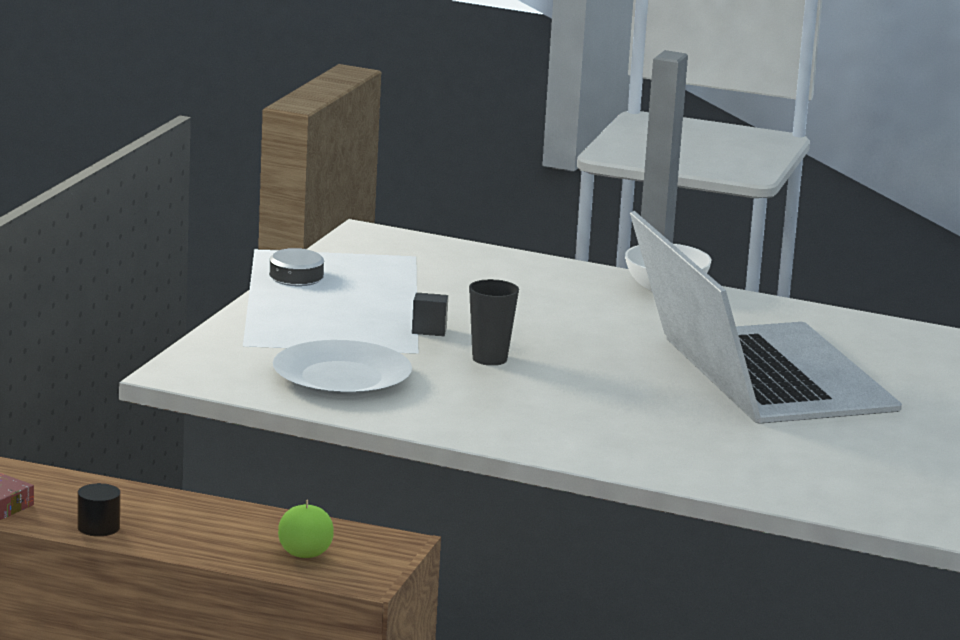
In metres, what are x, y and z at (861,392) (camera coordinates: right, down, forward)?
(0.551, 0.105, 4.422)

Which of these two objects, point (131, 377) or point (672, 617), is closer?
point (131, 377)

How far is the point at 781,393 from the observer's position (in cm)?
439.8

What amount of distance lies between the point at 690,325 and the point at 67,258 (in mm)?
1012

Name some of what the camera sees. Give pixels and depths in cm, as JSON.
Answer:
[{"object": "block", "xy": [430, 314], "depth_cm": 456.1}, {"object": "plate", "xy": [342, 366], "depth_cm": 442.8}]

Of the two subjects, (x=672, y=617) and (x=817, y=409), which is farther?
(x=672, y=617)

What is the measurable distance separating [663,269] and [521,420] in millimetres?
351

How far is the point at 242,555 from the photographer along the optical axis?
3629 millimetres

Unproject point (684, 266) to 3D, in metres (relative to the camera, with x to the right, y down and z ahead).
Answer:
(0.291, -0.076, 4.349)

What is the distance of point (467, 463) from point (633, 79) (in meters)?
2.817

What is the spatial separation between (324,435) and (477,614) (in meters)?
1.341

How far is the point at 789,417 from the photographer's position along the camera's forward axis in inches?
170.55

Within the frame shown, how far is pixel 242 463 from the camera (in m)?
6.090

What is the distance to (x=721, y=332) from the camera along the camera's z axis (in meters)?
4.302

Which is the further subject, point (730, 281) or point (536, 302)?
point (730, 281)

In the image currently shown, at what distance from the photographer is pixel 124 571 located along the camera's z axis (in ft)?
11.883

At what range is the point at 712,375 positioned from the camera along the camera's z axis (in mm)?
4443

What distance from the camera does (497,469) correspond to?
163.80 inches
